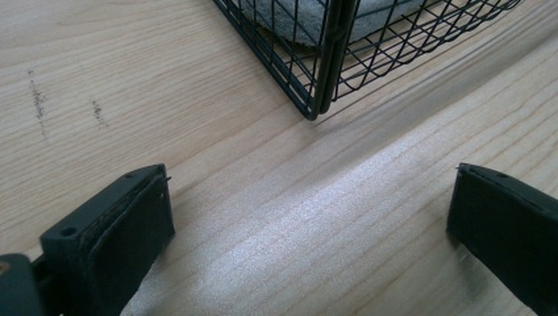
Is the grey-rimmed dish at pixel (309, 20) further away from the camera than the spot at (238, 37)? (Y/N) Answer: N
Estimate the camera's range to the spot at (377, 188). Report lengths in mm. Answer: It's 103 mm away.
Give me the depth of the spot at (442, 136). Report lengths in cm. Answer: The camera is 11.3 cm from the spot at (442, 136).
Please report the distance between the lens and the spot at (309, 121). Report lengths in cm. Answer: 11.6 cm.
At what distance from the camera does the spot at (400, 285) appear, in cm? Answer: That's 8.9 cm.
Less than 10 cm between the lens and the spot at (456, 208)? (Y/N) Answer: Y
